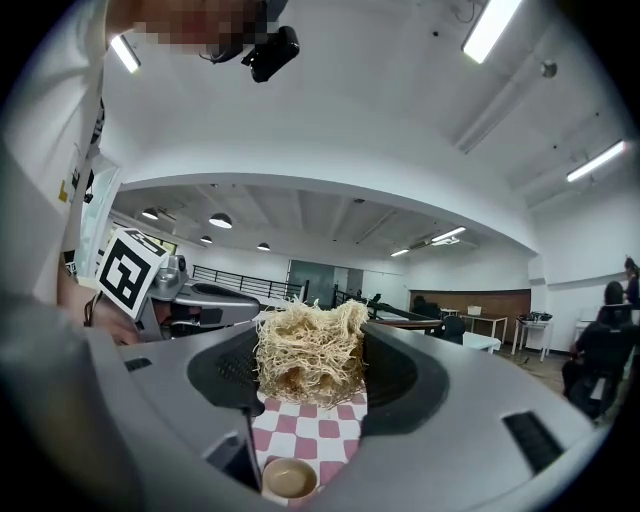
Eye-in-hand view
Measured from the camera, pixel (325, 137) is 1.41 metres away.
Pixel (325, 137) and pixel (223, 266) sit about 7.05 metres from each other.
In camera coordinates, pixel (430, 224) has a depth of 3.98 metres.
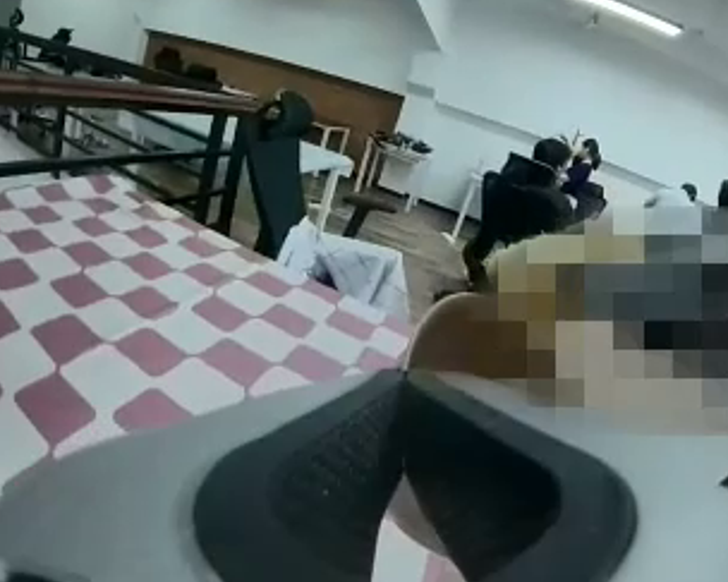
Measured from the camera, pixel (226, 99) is 1.26 metres away.
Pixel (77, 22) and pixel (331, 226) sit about 5.58 metres from each other.
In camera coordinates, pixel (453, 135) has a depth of 4.42 metres.
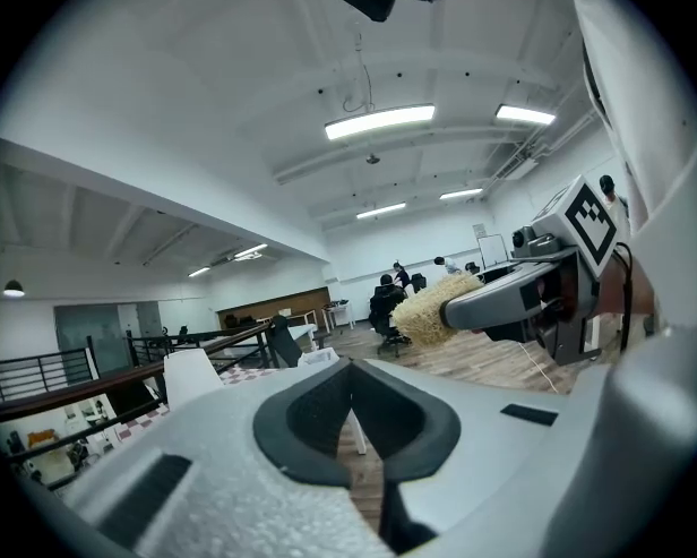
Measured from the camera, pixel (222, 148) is 1.43 metres away.
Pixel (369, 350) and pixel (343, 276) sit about 2.84 metres from each other.
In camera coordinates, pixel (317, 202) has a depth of 4.07 metres.
